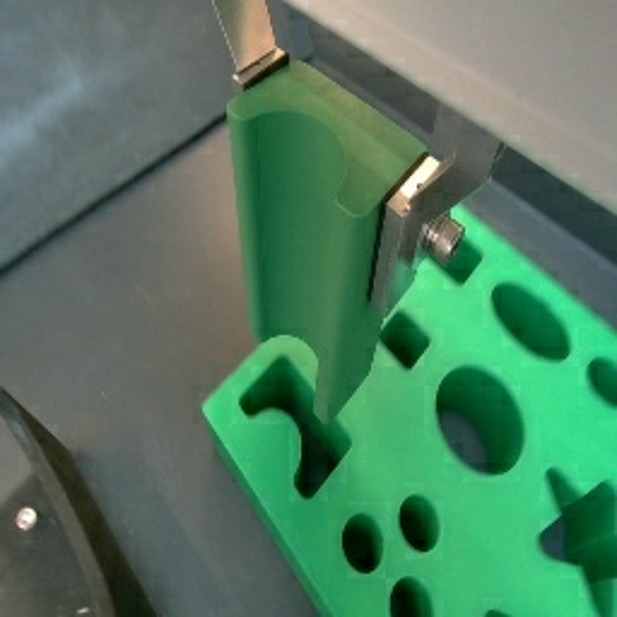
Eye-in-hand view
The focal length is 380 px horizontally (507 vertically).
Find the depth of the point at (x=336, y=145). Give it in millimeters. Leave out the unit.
119
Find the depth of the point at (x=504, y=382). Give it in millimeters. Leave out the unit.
236
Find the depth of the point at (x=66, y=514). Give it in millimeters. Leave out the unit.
190
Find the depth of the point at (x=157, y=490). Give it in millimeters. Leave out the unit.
250
